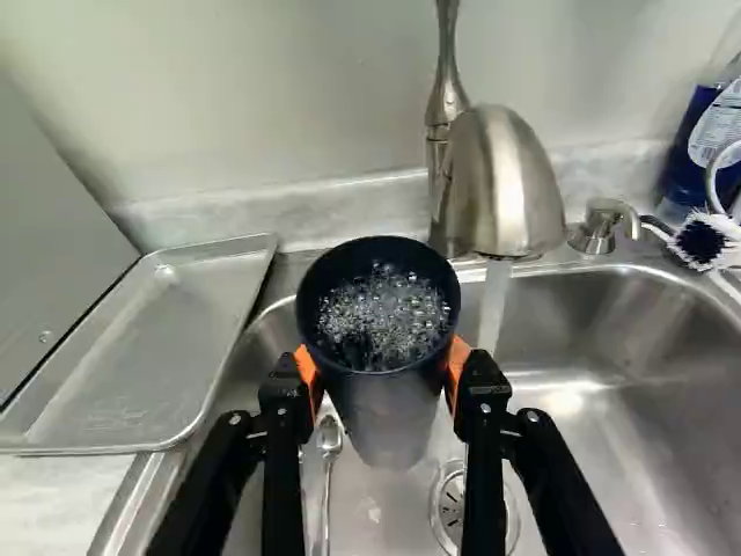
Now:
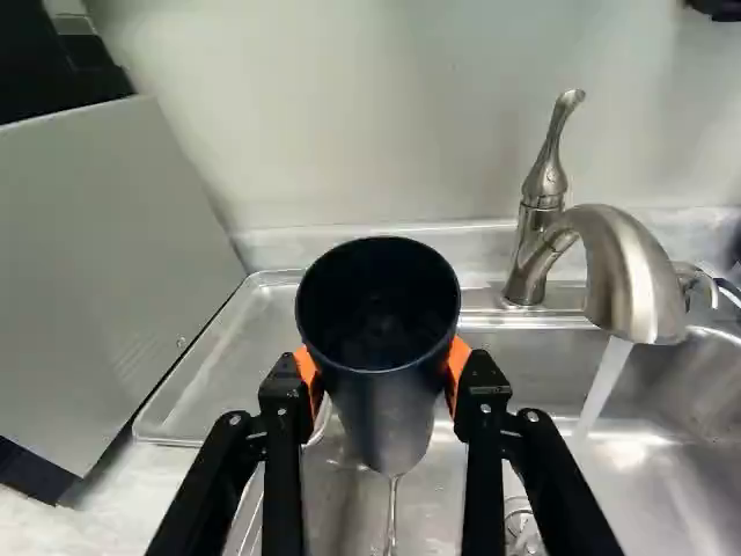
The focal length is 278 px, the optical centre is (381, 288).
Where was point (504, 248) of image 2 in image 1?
[425, 200]
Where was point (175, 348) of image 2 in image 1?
[39, 344]
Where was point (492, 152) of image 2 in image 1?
[400, 86]
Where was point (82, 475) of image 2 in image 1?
out of view
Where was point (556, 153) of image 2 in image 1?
[453, 69]
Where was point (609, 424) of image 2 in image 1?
[543, 375]
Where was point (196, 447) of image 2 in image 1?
[63, 456]
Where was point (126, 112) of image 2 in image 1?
out of view
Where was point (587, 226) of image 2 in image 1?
[459, 129]
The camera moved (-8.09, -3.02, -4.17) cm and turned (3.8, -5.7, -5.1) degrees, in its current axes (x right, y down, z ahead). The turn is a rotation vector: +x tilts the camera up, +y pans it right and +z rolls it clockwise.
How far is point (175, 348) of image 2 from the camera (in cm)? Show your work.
In image 1: (39, 344)
Lens distortion: too large to triangulate
Depth by eye ≈ 38.0 cm
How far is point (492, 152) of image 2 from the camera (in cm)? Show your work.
In image 1: (400, 86)
Lens distortion: small
Without the rotation = (400, 86) rotated by (-3.8, 5.7, 5.1) degrees = (443, 114)
Parallax in x = 443 − 492 = -49 px
Pixels from centre = 443 − 381 = 62 px
Depth = (focal length × move right − pixels from centre × move ahead) ÷ parallax = (278 × (-8.09) − 62 × (-4.17)) ÷ (-49) = (-2249.02 − (-258.54)) ÷ (-49) = -1990.48 ÷ (-49) = 40.6 cm
